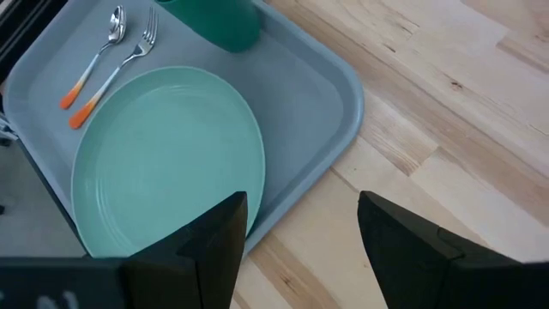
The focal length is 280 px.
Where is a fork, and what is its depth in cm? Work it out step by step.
Position in the image: (146, 44)
Opposite edges: (78, 128), (157, 19)
Span in the image = sqrt((157 - 78)^2 + (128 - 19)^2) = 135 px
Physical span: about 19.0 cm
Distance from the camera = focal length * physical span / span in the image = 280 * 19.0 / 135 = 39.4 cm
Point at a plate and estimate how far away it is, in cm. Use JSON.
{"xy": [170, 154], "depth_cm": 34.5}
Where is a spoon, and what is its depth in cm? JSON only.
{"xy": [117, 24], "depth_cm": 39.0}
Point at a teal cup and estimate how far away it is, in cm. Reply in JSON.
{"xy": [224, 20], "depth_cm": 27.2}
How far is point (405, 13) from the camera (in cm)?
30.6
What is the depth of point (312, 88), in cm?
31.6
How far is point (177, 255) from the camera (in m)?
0.061
